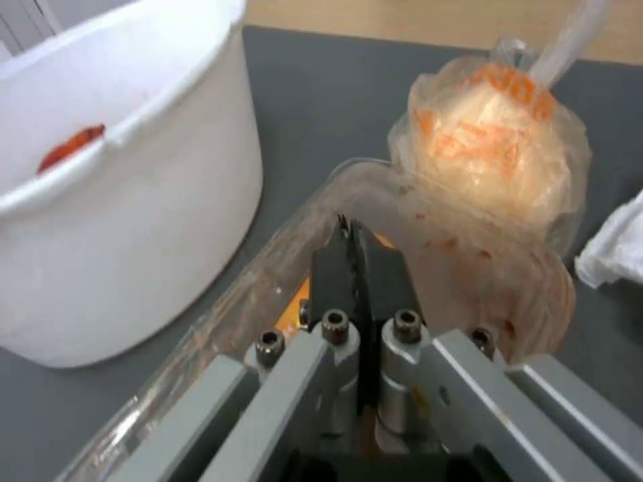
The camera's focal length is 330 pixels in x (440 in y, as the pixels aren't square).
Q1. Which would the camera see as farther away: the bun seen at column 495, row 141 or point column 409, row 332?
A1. bun seen at column 495, row 141

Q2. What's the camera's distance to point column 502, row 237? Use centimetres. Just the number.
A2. 14.0

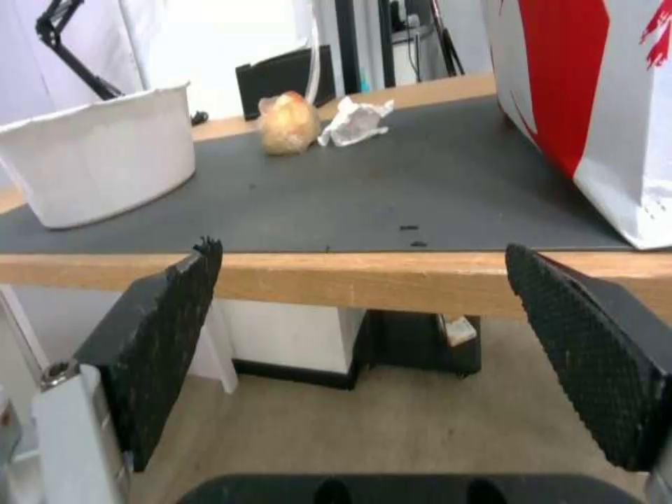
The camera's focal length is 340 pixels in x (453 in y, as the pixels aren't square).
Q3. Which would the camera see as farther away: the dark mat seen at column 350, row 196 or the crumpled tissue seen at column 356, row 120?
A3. crumpled tissue

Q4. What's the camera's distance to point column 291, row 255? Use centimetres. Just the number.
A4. 25.2

